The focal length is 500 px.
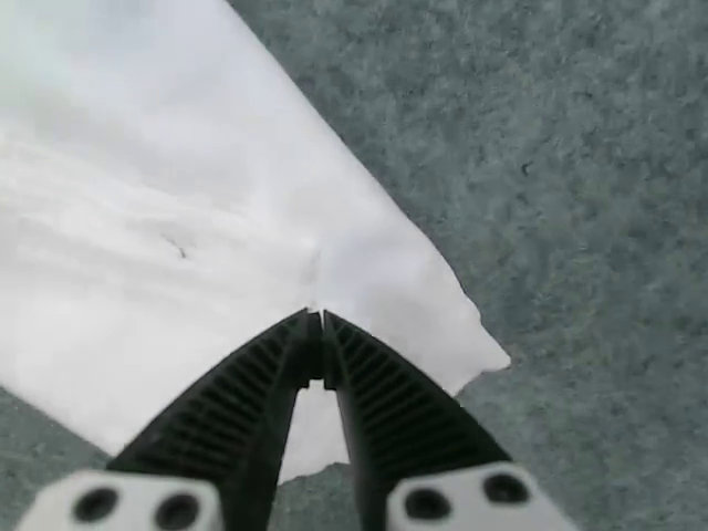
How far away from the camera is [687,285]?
6.45 inches

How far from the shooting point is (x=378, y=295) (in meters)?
0.159

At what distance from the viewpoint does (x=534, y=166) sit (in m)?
0.147

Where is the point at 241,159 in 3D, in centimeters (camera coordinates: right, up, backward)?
(-3.4, 3.0, -14.1)

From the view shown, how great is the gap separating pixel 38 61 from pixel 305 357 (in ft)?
0.338

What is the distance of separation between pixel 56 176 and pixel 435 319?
0.120 meters

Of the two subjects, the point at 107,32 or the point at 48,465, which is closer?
the point at 107,32

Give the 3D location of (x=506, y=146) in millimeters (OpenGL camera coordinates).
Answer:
(41, 34, -144)

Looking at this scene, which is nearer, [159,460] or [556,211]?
[159,460]

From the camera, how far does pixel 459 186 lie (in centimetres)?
14.9

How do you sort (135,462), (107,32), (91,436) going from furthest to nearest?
1. (91,436)
2. (107,32)
3. (135,462)

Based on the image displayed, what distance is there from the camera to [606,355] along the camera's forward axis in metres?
0.173

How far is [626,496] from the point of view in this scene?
0.199 metres

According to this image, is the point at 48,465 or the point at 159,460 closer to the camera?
the point at 159,460

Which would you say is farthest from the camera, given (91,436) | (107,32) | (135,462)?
(91,436)

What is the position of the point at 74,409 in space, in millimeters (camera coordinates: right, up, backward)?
(-99, -49, -172)

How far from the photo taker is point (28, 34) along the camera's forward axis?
0.414ft

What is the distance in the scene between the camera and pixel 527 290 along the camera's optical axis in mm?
163

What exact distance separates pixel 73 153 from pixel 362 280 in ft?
0.294

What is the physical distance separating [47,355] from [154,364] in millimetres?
34

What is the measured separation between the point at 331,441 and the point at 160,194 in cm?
10.3

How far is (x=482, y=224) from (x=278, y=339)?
73mm

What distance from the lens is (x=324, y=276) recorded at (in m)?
0.156
